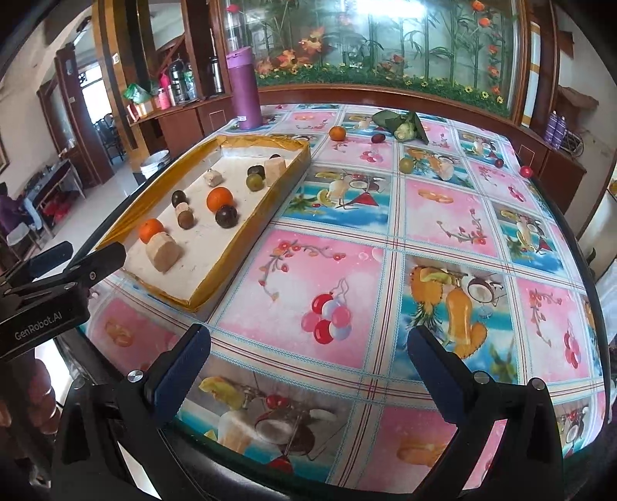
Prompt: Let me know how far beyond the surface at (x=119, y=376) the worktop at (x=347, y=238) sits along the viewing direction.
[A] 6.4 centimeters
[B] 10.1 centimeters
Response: B

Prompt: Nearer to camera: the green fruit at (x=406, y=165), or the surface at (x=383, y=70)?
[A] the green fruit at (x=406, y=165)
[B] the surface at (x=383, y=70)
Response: A

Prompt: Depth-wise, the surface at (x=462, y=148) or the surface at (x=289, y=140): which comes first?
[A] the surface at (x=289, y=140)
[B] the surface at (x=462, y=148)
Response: A

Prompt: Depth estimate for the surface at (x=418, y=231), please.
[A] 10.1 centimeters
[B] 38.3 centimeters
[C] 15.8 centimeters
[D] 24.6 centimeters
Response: D

